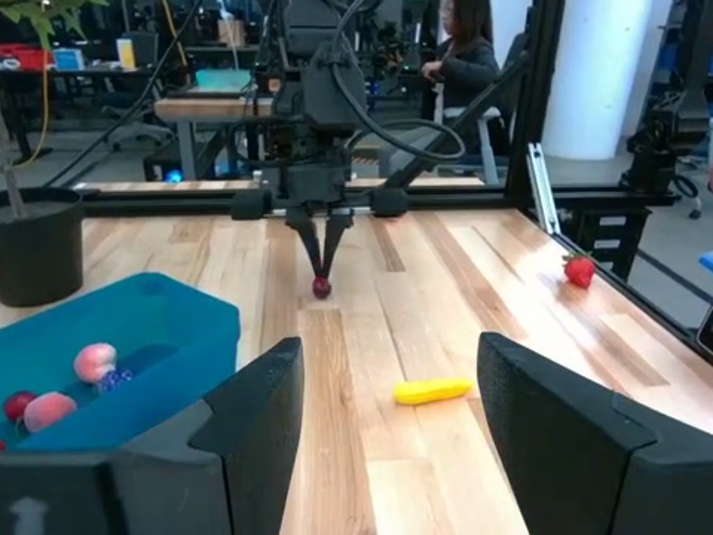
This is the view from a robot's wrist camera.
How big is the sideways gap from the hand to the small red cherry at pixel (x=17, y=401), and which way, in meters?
Best guess: 0.247 meters left.
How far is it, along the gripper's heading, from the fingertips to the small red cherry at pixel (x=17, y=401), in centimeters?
Approximately 19.4 centimeters.
